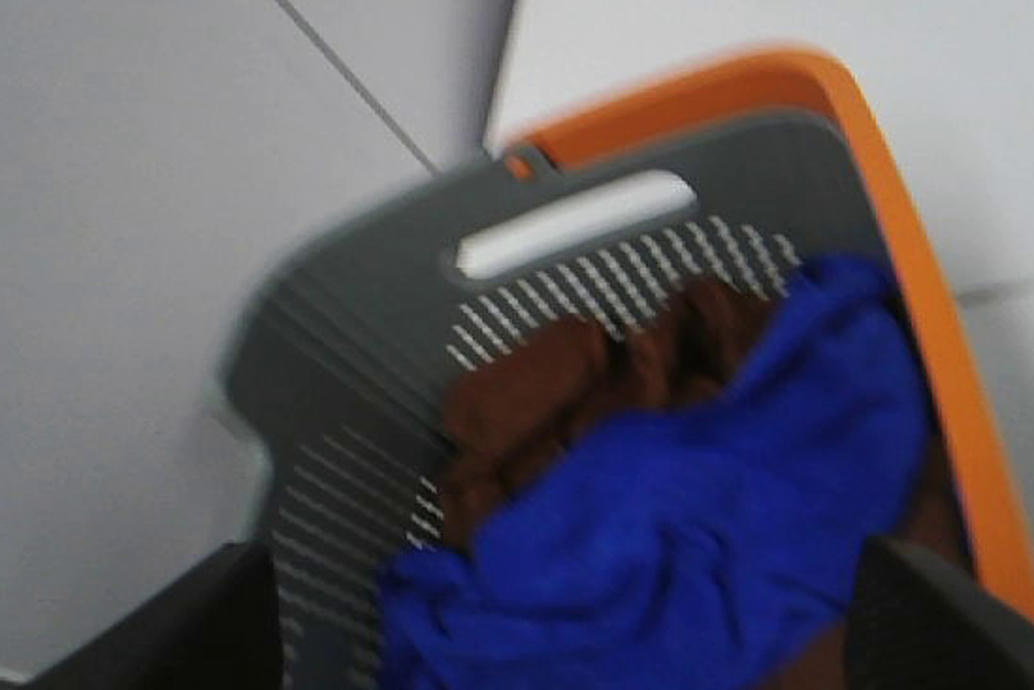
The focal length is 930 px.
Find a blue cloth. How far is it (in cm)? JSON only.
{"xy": [680, 553], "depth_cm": 38.1}
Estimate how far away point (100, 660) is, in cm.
8.7
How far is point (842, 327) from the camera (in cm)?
34.3
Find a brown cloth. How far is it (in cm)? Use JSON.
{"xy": [517, 411], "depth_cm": 43.4}
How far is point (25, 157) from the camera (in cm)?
41.6
